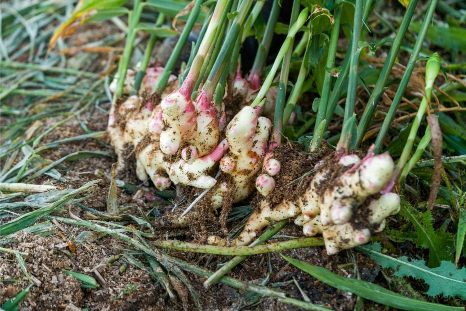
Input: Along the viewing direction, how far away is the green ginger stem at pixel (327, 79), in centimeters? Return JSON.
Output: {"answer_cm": 66.0}
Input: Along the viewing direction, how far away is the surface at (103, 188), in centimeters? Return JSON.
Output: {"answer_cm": 73.9}
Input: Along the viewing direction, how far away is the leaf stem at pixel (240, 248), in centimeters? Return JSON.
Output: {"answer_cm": 63.5}
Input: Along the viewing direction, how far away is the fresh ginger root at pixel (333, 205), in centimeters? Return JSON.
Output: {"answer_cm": 59.6}
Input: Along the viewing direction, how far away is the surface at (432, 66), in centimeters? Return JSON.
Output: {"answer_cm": 61.4}
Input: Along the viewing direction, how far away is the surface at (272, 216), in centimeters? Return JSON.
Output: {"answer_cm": 65.8}
